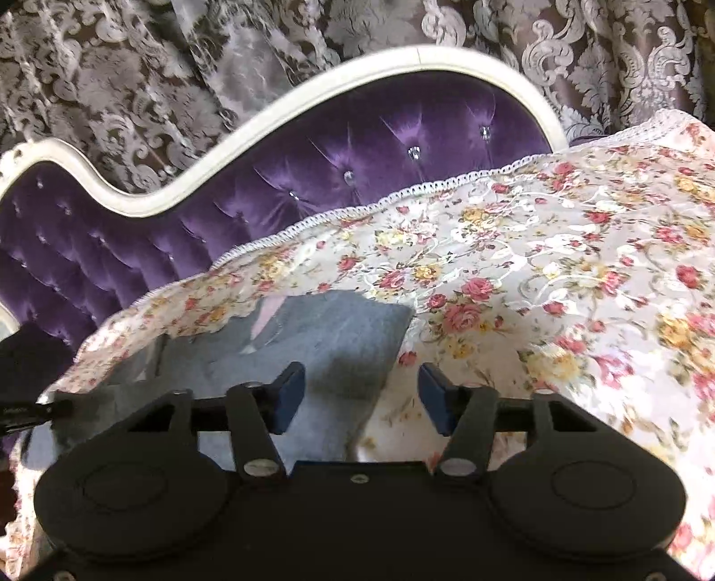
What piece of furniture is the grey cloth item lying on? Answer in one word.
Bed
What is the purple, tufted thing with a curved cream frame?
A headboard
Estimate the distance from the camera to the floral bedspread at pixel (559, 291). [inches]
7.8 inches
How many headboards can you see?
Just one
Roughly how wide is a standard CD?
A standard CD is about 12 centimetres across.
